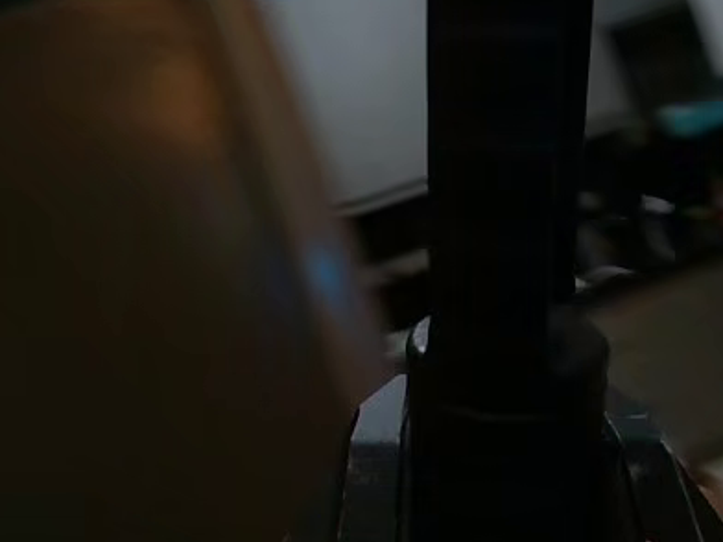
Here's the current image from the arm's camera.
Prompt: I'd like the distance from the camera to the surface at (x=308, y=541). [centimetres]
Response: 7.1cm

Prompt: How much distance separates the camera from the surface at (x=349, y=467) in centimetres?
Response: 7.8cm

Prompt: For the surface at (x=445, y=50) and the surface at (x=308, y=334), whose distance to the camera is larger?
Response: The surface at (x=308, y=334)

Prompt: How far back from the lens is the surface at (x=377, y=456) in centimetres?
Response: 7.9cm

Prompt: For this image, determine the depth of the surface at (x=657, y=465). [centimetres]
Response: 7.8cm

Prompt: Give an estimate of the distance between the surface at (x=349, y=467) and the surface at (x=445, y=50). [centimetres]
Response: 4.3cm

Prompt: How far from the camera would you say the surface at (x=410, y=506) is in centimetres?
Response: 7.5cm

